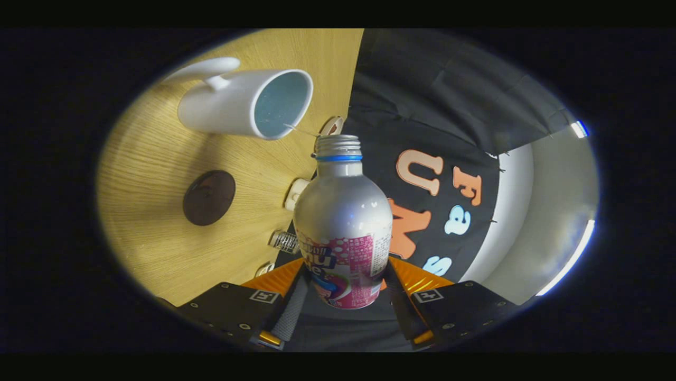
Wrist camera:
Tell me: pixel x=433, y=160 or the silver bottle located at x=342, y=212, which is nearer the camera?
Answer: the silver bottle located at x=342, y=212
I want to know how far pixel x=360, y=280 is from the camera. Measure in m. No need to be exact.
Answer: ~0.10 m
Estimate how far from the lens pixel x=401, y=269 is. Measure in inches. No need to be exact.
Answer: ~4 in
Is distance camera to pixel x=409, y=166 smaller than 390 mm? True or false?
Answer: false
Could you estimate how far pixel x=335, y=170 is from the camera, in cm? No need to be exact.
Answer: ~10 cm
